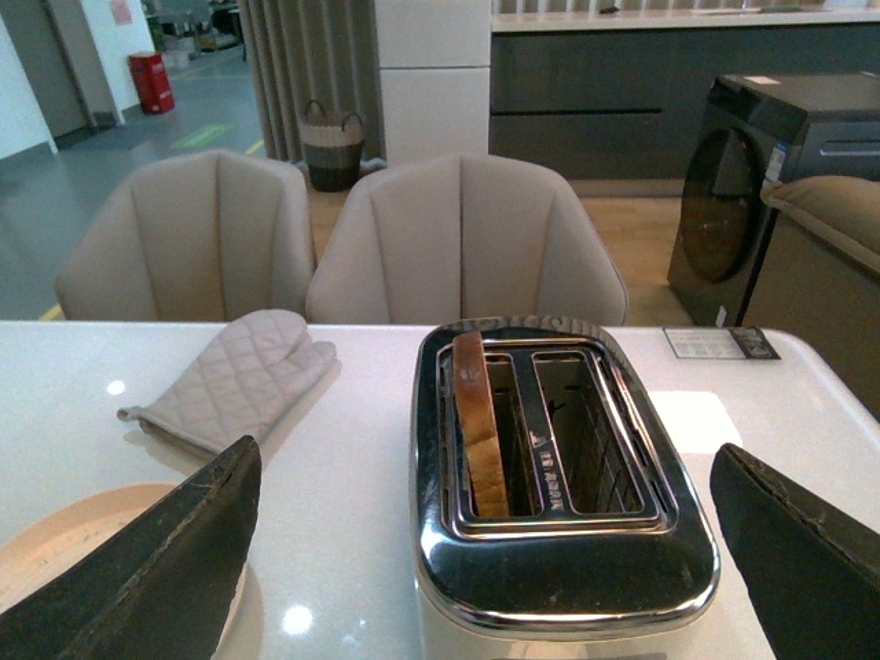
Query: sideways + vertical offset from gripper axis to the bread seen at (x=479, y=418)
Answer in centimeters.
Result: Right: 1.3 cm, down: 11.6 cm
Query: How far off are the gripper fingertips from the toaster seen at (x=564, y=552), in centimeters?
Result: About 18.6 cm
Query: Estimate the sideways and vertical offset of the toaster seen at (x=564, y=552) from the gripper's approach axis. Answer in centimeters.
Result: Right: 5.1 cm, down: 15.0 cm
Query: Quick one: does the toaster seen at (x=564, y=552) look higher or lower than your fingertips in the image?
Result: Lower
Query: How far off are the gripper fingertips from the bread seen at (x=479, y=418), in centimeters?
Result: About 19.6 cm
